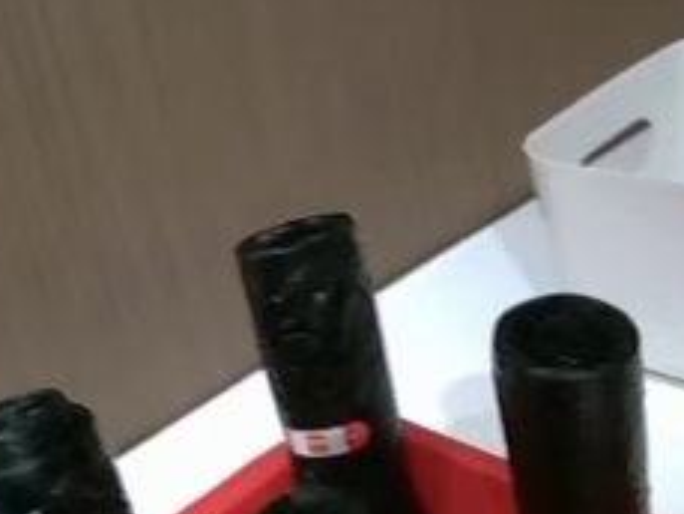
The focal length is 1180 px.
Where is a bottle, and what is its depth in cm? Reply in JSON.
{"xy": [303, 267], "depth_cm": 40.7}
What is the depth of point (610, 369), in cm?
31.8
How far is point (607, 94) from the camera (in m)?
0.63
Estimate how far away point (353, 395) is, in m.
0.42
